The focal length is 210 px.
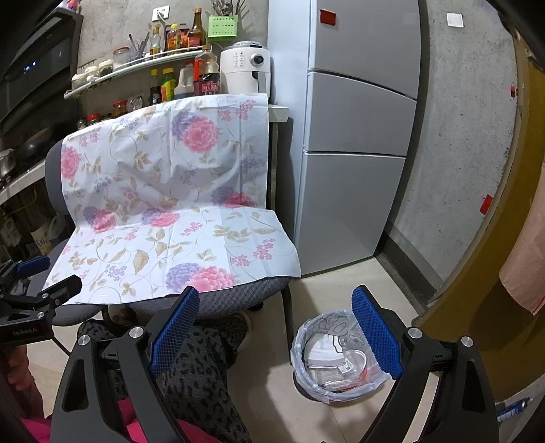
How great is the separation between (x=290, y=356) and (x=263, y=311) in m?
0.229

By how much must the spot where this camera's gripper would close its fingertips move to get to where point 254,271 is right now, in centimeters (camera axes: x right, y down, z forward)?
(-4.2, 4.4, 29.3)

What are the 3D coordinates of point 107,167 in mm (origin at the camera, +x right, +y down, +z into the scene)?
(-520, -202, 477)

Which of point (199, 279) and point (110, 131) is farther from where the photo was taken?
point (110, 131)

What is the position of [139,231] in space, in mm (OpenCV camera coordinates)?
(-398, -3, 530)

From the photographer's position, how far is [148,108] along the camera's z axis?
48.9 centimetres

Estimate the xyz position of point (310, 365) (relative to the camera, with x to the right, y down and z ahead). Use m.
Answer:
(0.106, 0.390, 0.523)

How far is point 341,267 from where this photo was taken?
1064 millimetres

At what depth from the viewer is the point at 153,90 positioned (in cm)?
71.2

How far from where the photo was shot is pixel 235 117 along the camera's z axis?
553mm

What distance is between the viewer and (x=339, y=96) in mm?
525

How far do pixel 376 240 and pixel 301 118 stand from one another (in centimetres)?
73.9

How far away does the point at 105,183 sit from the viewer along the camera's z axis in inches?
19.43

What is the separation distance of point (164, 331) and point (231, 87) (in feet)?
3.014

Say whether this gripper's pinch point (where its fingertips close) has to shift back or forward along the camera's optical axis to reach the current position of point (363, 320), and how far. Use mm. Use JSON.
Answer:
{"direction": "back", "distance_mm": 34}

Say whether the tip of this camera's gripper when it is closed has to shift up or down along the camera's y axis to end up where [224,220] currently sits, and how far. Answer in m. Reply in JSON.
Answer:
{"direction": "up", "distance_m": 0.070}

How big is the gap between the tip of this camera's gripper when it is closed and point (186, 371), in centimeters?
30.6

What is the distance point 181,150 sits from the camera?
551 millimetres

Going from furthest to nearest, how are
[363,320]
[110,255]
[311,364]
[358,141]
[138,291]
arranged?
1. [358,141]
2. [311,364]
3. [110,255]
4. [138,291]
5. [363,320]

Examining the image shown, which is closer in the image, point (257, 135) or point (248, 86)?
point (257, 135)

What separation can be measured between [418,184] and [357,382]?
2.849 feet

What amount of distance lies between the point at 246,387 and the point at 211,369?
397 mm

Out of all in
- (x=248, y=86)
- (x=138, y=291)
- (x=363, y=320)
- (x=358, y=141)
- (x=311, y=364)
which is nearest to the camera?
(x=363, y=320)

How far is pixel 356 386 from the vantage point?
0.441 m

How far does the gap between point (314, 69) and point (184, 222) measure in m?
0.595

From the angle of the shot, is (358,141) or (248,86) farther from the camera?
(248,86)

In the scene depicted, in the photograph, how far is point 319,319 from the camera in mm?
544
